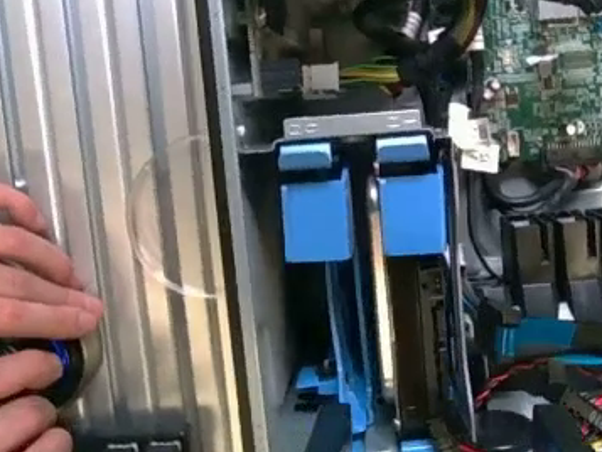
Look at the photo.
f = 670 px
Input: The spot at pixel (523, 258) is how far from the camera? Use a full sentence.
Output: Measured from the camera, the spot at pixel (523, 258) is 278 millimetres away.
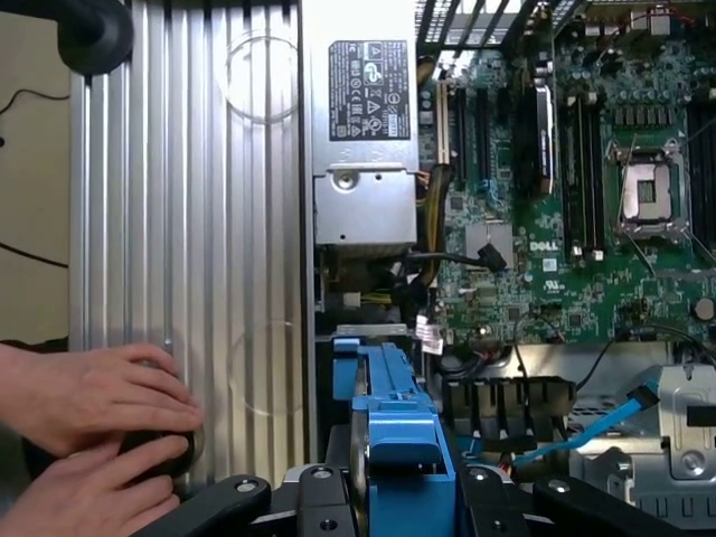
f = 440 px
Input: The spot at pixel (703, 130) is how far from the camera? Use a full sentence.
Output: Measured from the camera, the spot at pixel (703, 130) is 421 millimetres away.
